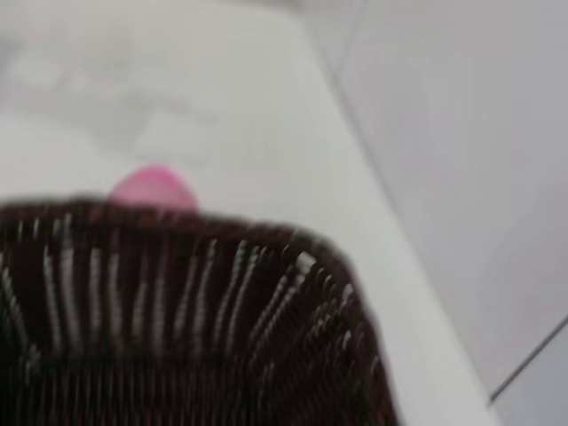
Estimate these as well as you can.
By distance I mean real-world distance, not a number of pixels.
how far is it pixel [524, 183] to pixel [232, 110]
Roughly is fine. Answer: ~29 cm
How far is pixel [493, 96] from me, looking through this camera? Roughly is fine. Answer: ~37 cm
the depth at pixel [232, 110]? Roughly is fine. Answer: ~54 cm
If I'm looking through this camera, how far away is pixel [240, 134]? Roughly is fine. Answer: ~51 cm
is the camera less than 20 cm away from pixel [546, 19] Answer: nope
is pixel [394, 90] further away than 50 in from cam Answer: nope
